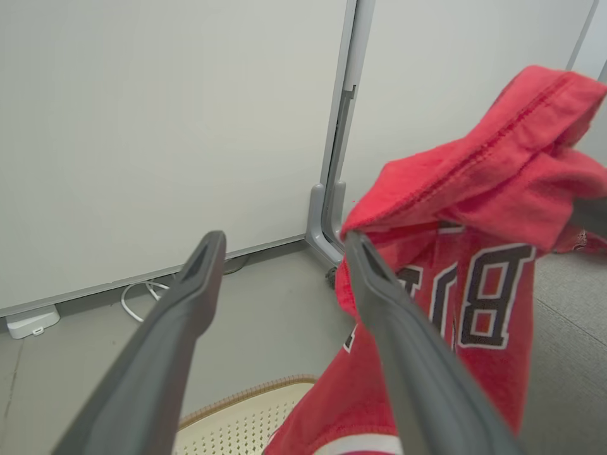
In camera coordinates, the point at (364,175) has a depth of 932 mm.
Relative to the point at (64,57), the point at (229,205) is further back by 292 mm.
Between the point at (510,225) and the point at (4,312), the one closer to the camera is the point at (510,225).
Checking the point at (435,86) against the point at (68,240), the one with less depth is the point at (68,240).
